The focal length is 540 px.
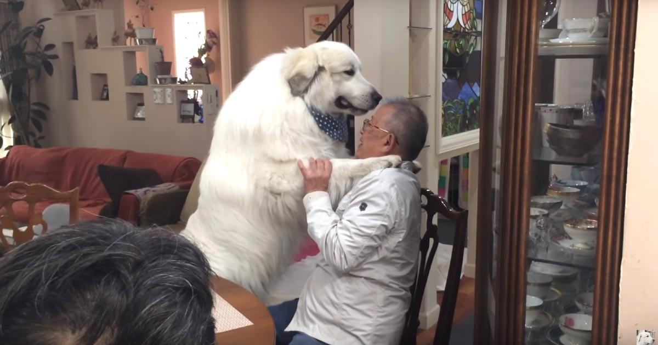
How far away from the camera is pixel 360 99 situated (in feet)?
5.87

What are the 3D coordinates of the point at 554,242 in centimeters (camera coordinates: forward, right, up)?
(149, 61, -19)

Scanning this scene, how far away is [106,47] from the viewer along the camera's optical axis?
5004 millimetres

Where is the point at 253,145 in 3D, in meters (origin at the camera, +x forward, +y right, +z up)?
(1.75, -0.24, 0.09)

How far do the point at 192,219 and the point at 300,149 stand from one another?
1.80 ft

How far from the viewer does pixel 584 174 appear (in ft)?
4.53

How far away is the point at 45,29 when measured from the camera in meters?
5.51

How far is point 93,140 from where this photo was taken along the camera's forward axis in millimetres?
5434

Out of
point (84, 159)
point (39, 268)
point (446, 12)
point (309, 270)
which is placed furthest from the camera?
point (84, 159)

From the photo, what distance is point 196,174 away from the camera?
404cm

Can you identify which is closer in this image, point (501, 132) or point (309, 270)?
point (501, 132)

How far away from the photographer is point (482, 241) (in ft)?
5.24

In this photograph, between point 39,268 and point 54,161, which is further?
point 54,161

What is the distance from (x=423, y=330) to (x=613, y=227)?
6.72ft

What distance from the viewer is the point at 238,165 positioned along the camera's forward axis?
70.2 inches

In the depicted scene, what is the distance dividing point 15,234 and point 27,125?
3996 mm

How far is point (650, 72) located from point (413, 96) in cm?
165

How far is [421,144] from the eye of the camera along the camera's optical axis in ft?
5.36

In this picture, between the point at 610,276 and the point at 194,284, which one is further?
the point at 610,276

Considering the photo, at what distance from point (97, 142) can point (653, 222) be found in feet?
17.1

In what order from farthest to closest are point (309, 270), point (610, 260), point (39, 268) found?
point (309, 270), point (610, 260), point (39, 268)

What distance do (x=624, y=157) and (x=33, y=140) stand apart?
234 inches

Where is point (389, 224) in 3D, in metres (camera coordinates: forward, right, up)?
(1.41, 0.16, -0.13)
